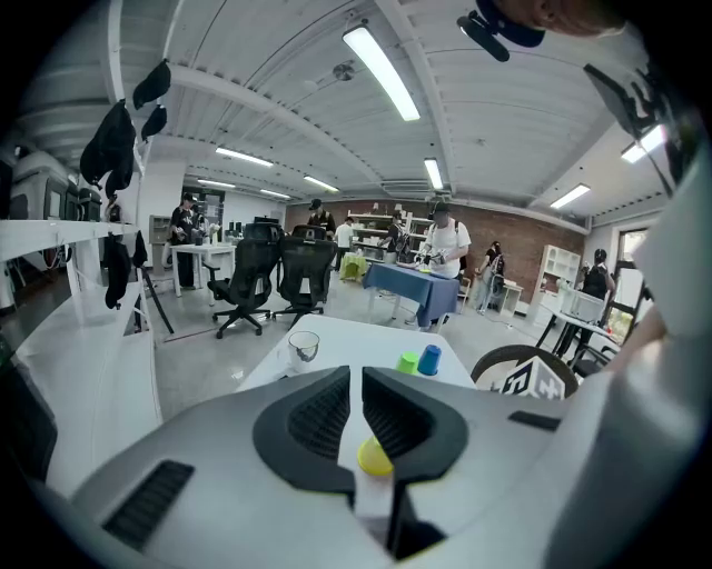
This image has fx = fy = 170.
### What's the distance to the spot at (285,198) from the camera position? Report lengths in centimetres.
556.0 centimetres

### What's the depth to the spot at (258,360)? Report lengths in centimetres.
122.0 centimetres

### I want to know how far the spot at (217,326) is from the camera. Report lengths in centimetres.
151.3 centimetres

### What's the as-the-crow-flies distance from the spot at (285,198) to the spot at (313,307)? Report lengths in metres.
5.590 metres

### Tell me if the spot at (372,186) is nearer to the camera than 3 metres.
no

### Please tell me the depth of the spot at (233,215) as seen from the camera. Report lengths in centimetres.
495.6 centimetres

